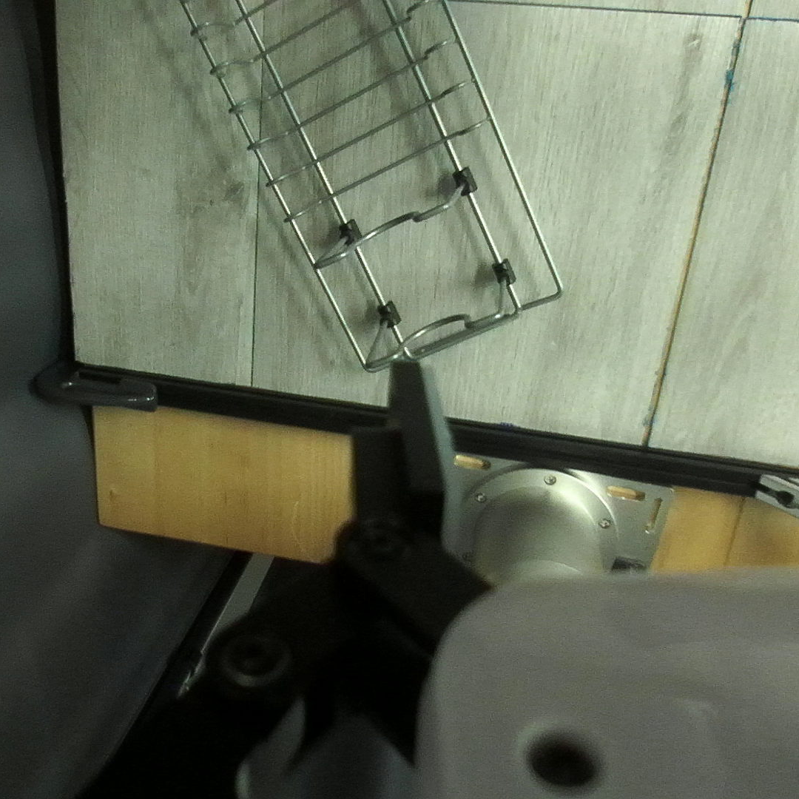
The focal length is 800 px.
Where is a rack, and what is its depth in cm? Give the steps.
Position in the image: (362, 54)
Endpoints: (271, 192), (488, 100)
Size in pixels = √((488 - 271)² + (192 - 100)²) = 236 px
Physical size ≈ 16.7 cm
Distance from the camera = focal length × physical size / size in pixels = 800 × 16.7 / 236 = 56.6 cm
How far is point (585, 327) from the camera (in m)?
0.582
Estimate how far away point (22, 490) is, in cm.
62.3
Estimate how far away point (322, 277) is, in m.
0.609
